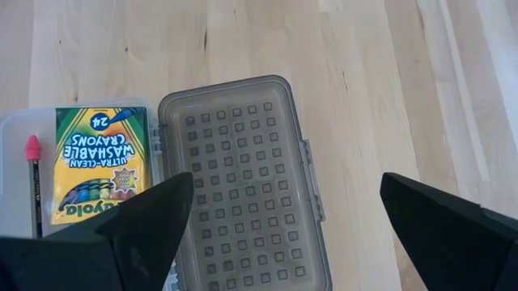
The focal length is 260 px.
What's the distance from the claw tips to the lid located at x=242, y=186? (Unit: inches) 6.5 inches
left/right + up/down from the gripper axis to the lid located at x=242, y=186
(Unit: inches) left 1.1 inches, then down 3.1 inches
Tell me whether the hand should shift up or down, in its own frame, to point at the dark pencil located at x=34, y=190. down
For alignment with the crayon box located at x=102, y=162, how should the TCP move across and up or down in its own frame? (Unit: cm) left 14.2 centimeters, then down 3.4 centimeters
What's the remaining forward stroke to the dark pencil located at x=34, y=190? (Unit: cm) 12.0 centimeters
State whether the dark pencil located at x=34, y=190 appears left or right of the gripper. left
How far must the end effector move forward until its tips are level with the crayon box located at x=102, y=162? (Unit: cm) 10.4 centimeters
